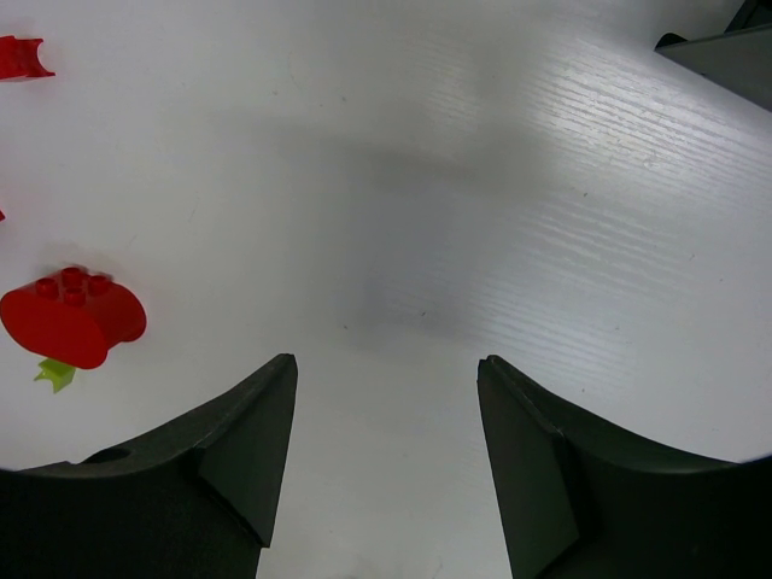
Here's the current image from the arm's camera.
[request] On which side, left or right, of the fingers is the tiny yellow-green brick?
[reply] left
[request] How far forward is the tiny yellow-green brick, measured from the fingertips along where the gripper points?
[reply] 75mm
